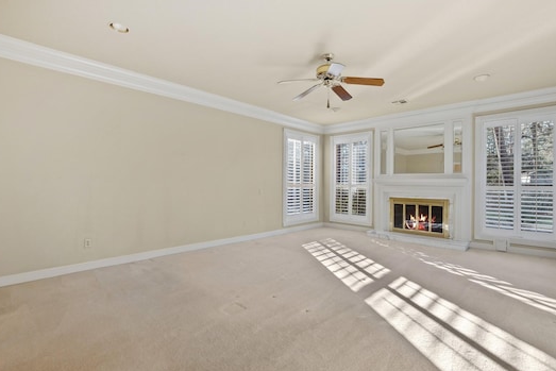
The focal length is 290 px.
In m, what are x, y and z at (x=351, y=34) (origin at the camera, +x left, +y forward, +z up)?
(-0.72, 2.81, 1.47)

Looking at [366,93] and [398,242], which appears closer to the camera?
[366,93]

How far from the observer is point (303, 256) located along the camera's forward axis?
4.38 meters

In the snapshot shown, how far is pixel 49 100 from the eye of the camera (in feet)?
11.6

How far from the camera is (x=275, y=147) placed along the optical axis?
6.17m

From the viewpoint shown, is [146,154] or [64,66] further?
[146,154]

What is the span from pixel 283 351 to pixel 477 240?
455 centimetres

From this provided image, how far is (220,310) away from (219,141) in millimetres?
3275

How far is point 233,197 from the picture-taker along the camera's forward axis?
5.42m

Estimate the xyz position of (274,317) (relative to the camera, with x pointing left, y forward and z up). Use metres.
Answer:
(0.02, 2.43, -1.10)

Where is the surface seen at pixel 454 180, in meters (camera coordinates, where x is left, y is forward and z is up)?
(-3.18, 5.09, 0.10)

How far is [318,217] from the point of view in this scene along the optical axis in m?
7.22

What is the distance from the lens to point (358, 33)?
2.79 meters

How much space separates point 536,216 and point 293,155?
443cm

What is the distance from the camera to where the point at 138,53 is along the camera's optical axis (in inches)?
135

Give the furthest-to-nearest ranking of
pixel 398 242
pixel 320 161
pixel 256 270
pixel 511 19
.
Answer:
pixel 320 161 > pixel 398 242 > pixel 256 270 > pixel 511 19

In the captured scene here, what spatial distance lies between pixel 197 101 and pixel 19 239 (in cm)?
292

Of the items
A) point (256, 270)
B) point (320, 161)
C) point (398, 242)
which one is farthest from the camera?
point (320, 161)

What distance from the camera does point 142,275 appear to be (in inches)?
140

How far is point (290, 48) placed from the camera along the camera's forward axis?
10.2 ft

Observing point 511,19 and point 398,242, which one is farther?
point 398,242

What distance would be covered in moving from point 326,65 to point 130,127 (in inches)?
111

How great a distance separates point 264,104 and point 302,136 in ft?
5.22
